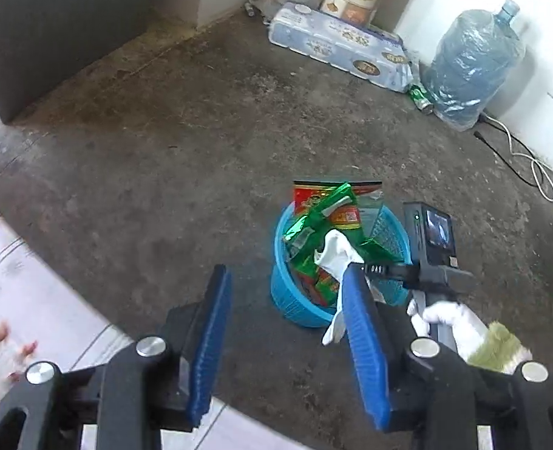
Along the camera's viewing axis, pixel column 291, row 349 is 73 centimetres out.
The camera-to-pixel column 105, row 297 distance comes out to 68 centimetres.
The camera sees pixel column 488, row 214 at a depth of 105 centimetres.
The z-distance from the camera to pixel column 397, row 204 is 97 centimetres.
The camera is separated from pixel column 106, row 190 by 78 centimetres.
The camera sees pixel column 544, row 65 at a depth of 103 centimetres.
